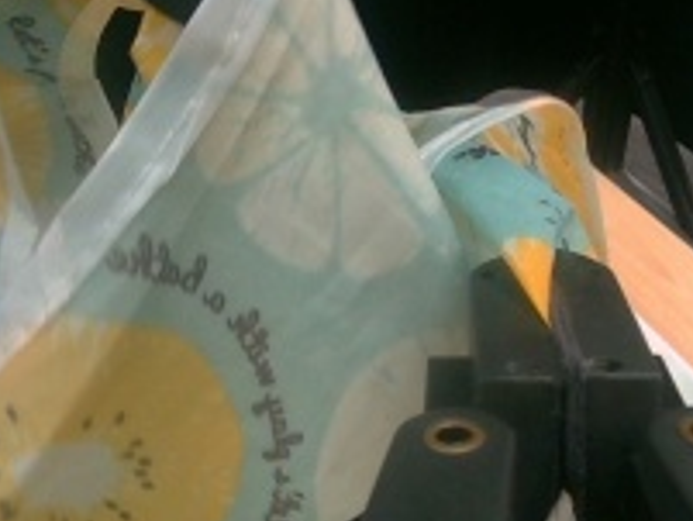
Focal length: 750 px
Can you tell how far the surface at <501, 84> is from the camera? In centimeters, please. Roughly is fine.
146 cm

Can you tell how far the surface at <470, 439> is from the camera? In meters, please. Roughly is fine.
0.07 m

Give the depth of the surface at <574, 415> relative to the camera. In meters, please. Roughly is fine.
0.08 m

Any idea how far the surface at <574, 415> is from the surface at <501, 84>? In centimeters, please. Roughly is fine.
146 cm

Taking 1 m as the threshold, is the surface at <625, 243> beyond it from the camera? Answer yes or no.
No

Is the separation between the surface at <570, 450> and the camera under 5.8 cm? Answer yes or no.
No

